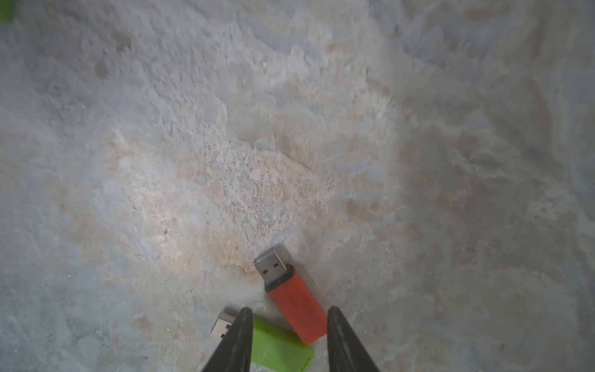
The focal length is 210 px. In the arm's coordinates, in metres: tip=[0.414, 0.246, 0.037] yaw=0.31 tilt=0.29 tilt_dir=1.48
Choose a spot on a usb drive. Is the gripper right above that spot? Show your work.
Usb drive: pixel (294, 303)
Where the gripper would land: (288, 302)
Offset right in the image ≈ 0.004 m
Offset up in the image ≈ 0.000 m
Image right, in the arm's axes = (cos(yaw), sin(yaw)) = (cos(0.31), sin(0.31)) = (0.952, 0.305)
Image up, in the arm's axes = (-sin(yaw), cos(yaw)) = (-0.305, 0.952)
Move = offset right · image right + offset up · image up = 0.004 · (0.952, 0.305) + 0.000 · (-0.305, 0.952) = (0.004, 0.001) m
Goal = tip + move = (0.414, 0.246) + (0.004, 0.001) = (0.418, 0.247) m
Length of the move = √(0.004² + 0.001²) = 0.004 m
Lined up (within 0.02 m)? 0.004 < 0.02, so yes
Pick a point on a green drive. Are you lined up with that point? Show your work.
Green drive: pixel (280, 349)
Where the gripper would land: (288, 302)
Offset right in the image ≈ -0.003 m
Offset up in the image ≈ -0.027 m
Image right, in the arm's axes = (cos(yaw), sin(yaw)) = (cos(0.31), sin(0.31)) = (0.952, 0.305)
Image up, in the arm's axes = (-sin(yaw), cos(yaw)) = (-0.305, 0.952)
Move = offset right · image right + offset up · image up = -0.003 · (0.952, 0.305) + (-0.027) · (-0.305, 0.952) = (0.005, -0.027) m
Goal = tip + move = (0.414, 0.246) + (0.005, -0.027) = (0.419, 0.219) m
Length of the move = √(0.005² + (-0.027)²) = 0.027 m
Lined up (within 0.02 m)? 0.027 ≥ 0.02, so no
